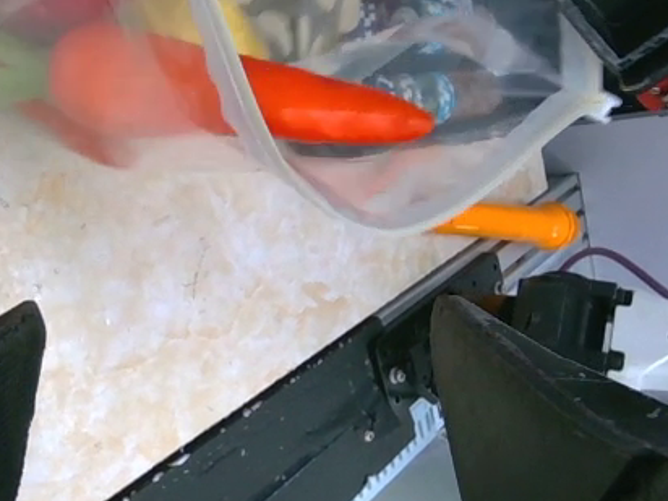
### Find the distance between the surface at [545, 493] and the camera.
9.9 centimeters

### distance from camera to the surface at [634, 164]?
79.0 centimeters

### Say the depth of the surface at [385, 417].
57.0 centimeters

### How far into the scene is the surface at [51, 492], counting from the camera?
36.3 centimeters

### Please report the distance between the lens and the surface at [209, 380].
44.4 centimeters

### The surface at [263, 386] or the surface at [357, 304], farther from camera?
The surface at [357, 304]

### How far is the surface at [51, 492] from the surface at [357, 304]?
27.0 centimeters

